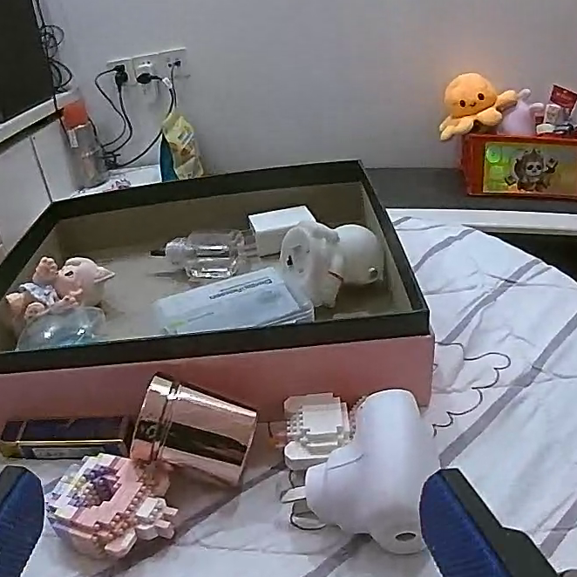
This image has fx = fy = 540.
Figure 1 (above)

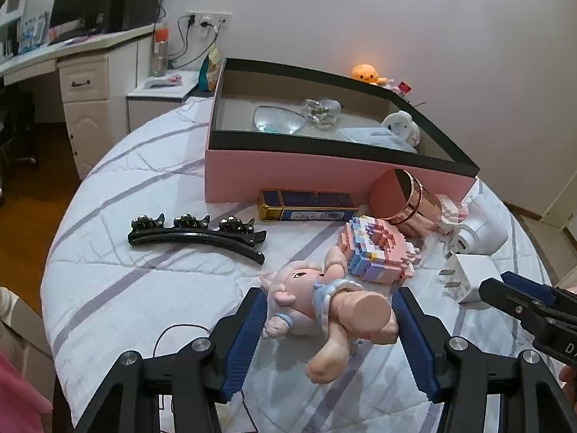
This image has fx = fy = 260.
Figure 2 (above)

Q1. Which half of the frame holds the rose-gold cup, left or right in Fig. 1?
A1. left

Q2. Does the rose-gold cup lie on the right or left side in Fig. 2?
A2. right

